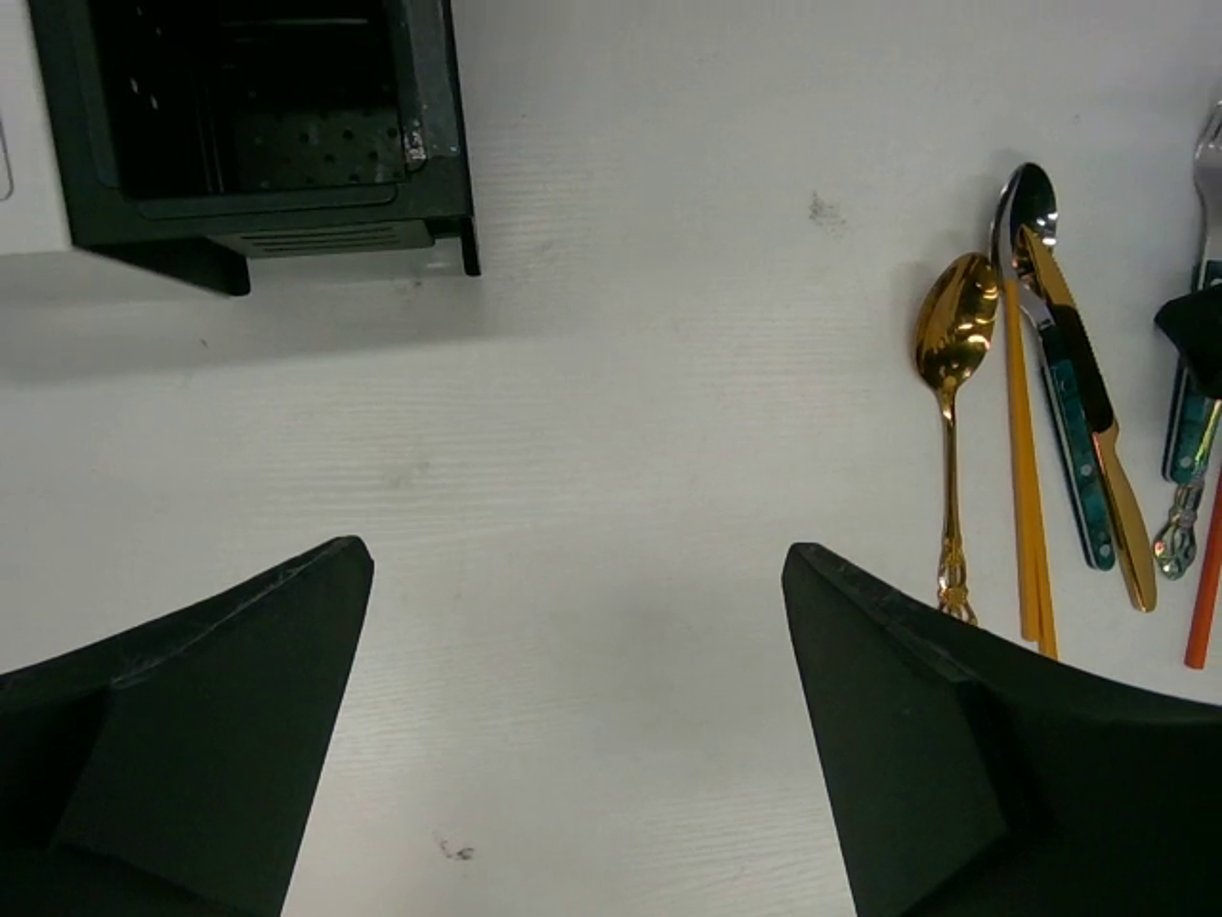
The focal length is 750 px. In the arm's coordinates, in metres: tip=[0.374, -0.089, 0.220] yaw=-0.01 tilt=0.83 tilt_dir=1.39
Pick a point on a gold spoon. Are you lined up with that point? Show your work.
Gold spoon: at (957, 319)
Spot straight below the gripper: (517, 478)
Error right in the picture ≈ 0.198 m
Error up in the picture ≈ 0.073 m
Picture right, in the arm's axes = (cos(yaw), sin(yaw)) = (cos(-0.01), sin(-0.01)) = (1.000, -0.010)
Picture up, in the arm's axes = (-sin(yaw), cos(yaw)) = (0.010, 1.000)
Move = error right × picture right + error up × picture up = 0.198 × (1.000, -0.010) + 0.073 × (0.010, 1.000) = (0.199, 0.071) m
New position = tip + move = (0.374, -0.089) + (0.199, 0.071) = (0.573, -0.018) m
Distance to move = √(0.199² + 0.071²) = 0.211 m
Lined up (within 0.02 m)? 0.211 ≥ 0.02, so no
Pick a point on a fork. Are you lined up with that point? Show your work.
Fork: at (1190, 425)
Spot straight below the gripper: (517, 478)
Error right in the picture ≈ 0.350 m
Error up in the picture ≈ 0.025 m
Picture right, in the arm's axes = (cos(yaw), sin(yaw)) = (cos(-0.01), sin(-0.01)) = (1.000, -0.010)
Picture up, in the arm's axes = (-sin(yaw), cos(yaw)) = (0.010, 1.000)
Move = error right × picture right + error up × picture up = 0.350 × (1.000, -0.010) + 0.025 × (0.010, 1.000) = (0.350, 0.022) m
New position = tip + move = (0.374, -0.089) + (0.350, 0.022) = (0.724, -0.067) m
Distance to move = √(0.350² + 0.022²) = 0.351 m
Lined up (within 0.02 m)? 0.351 ≥ 0.02, so no
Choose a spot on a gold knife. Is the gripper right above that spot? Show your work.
Gold knife: at (1041, 276)
Spot straight below the gripper: (517, 478)
Error right in the picture ≈ 0.255 m
Error up in the picture ≈ 0.099 m
Picture right, in the arm's axes = (cos(yaw), sin(yaw)) = (cos(-0.01), sin(-0.01)) = (1.000, -0.010)
Picture up, in the arm's axes = (-sin(yaw), cos(yaw)) = (0.010, 1.000)
Move = error right × picture right + error up × picture up = 0.255 × (1.000, -0.010) + 0.099 × (0.010, 1.000) = (0.256, 0.096) m
New position = tip + move = (0.374, -0.089) + (0.256, 0.096) = (0.630, 0.007) m
Distance to move = √(0.256² + 0.096²) = 0.273 m
Lined up (within 0.02 m)? 0.273 ≥ 0.02, so no
